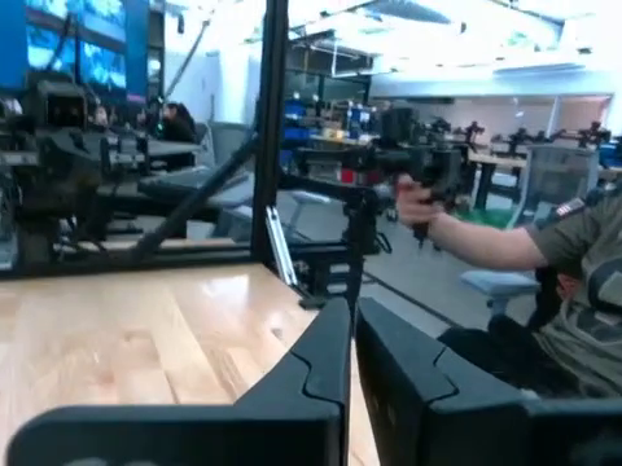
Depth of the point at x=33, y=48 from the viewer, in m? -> I'd say 1.015 meters.
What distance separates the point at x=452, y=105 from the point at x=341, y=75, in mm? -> 1346 millimeters
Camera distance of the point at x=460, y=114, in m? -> It's about 4.899 meters away.
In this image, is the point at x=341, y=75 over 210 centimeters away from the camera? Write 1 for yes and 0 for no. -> 1
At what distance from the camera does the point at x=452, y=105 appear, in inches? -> It's about 192.8 inches away.
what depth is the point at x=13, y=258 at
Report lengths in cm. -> 61.5 centimeters or so.
